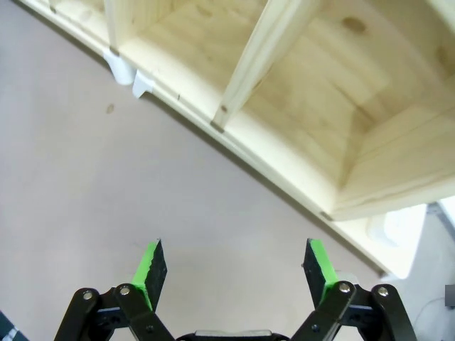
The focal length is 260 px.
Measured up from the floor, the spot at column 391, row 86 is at 6 inches.
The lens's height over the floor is 14 inches.
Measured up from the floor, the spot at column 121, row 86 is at 0 inches.
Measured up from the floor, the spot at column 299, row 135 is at 3 inches.
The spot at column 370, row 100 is 4 inches above the floor.
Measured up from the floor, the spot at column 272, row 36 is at 9 inches.
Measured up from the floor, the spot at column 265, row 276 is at 0 inches.
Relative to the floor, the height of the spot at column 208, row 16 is 3 inches.
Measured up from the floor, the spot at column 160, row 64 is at 3 inches.
